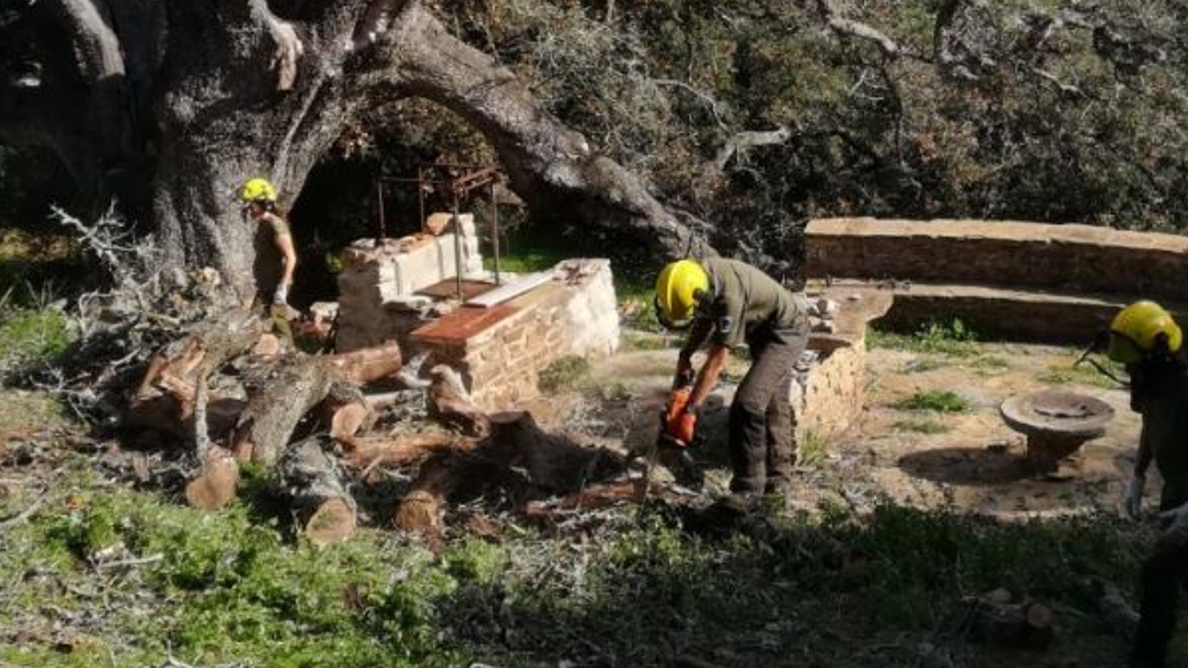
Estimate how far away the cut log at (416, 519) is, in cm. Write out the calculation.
Edges: (430, 490), (430, 550)
Real size: about 27.3 cm
Apparent size = 550 - 490 = 60 px
Focal length: about 1470 px
Depth = focal length * real size / apparent size = 1470 * 27.3 / 60 = 668.9 cm
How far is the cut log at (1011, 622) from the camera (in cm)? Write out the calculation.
Edges: (968, 617), (1054, 628)
Real size: about 34.1 cm
Apparent size = sqrt((1054 - 968)^2 + (628 - 617)^2) = 87 px
Depth = focal length * real size / apparent size = 1470 * 34.1 / 87 = 576.2 cm
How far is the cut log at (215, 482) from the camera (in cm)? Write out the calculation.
Edges: (216, 447), (216, 511)
Real size: about 29.8 cm
Apparent size = 511 - 447 = 64 px
Depth = focal length * real size / apparent size = 1470 * 29.8 / 64 = 684.5 cm
